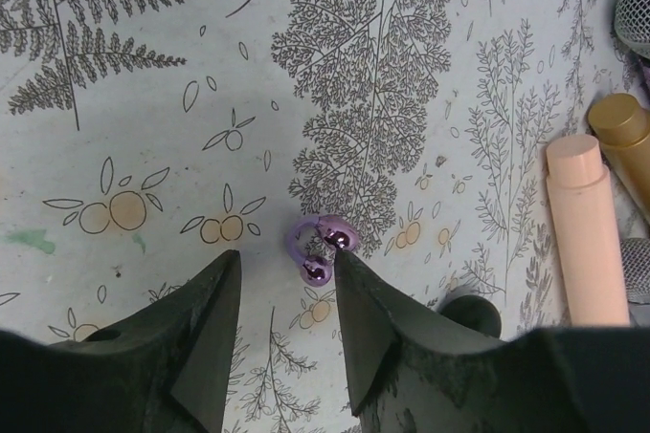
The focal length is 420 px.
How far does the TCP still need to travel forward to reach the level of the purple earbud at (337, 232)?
approximately 13 mm
